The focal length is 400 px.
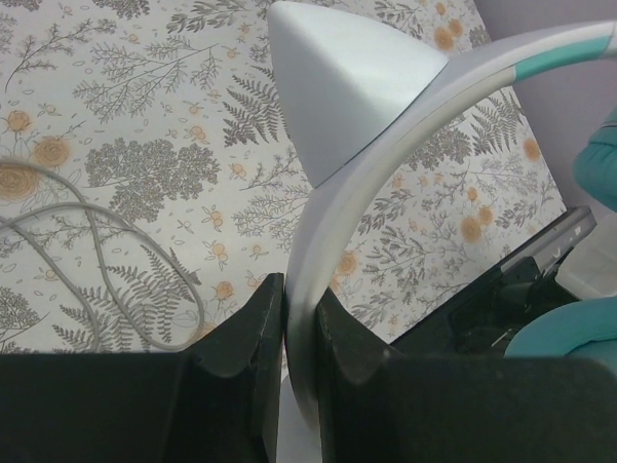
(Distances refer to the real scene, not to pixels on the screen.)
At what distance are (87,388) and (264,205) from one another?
432 mm

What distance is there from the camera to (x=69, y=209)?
37.3 cm

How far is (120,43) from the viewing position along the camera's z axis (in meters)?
0.419

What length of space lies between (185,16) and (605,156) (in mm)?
461

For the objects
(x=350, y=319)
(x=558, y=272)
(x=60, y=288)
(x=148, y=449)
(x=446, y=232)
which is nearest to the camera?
(x=148, y=449)

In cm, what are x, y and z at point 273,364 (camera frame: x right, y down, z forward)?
(-0.8, 3.1, 9.3)

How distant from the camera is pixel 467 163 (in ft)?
2.018

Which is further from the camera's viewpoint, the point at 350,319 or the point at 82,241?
the point at 82,241

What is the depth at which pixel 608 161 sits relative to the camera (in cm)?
12.4

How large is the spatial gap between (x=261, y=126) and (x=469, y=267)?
35.4 centimetres

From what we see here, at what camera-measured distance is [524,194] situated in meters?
0.661

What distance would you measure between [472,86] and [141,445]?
0.101m

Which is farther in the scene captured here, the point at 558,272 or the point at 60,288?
the point at 558,272

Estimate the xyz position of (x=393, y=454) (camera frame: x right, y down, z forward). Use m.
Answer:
(0.007, 0.019, 0.034)

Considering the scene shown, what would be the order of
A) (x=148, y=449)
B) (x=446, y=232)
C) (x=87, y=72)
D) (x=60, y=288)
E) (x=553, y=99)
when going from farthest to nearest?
1. (x=553, y=99)
2. (x=446, y=232)
3. (x=87, y=72)
4. (x=60, y=288)
5. (x=148, y=449)

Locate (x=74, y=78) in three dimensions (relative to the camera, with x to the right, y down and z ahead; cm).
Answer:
(-23.3, -15.3, 39.4)

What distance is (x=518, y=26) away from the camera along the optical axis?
0.682 metres

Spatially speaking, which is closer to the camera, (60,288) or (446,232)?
(60,288)

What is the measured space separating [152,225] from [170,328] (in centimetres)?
10.4

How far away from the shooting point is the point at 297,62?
114mm

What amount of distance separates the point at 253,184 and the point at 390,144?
36.7cm

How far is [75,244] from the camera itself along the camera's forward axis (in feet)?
1.216

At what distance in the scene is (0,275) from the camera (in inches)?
13.44
